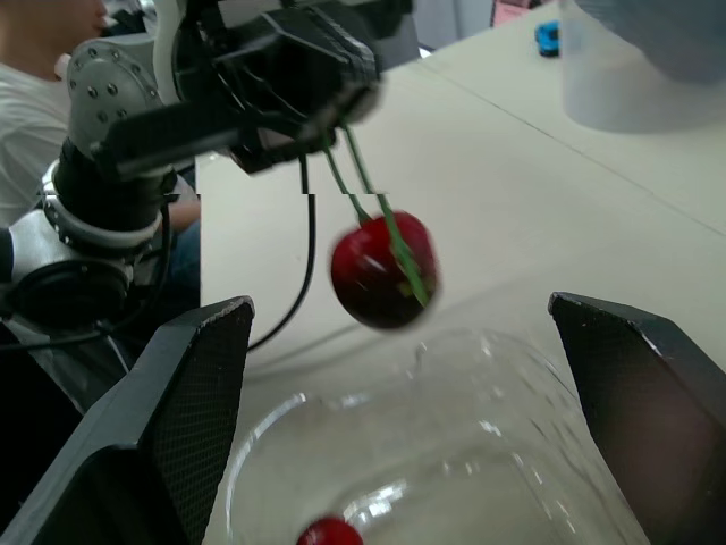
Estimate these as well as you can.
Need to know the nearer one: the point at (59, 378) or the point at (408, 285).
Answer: point at (408, 285)
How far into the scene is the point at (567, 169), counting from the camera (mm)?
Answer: 411
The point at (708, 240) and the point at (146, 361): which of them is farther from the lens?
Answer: point at (708, 240)
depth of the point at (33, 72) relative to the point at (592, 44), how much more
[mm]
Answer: 352
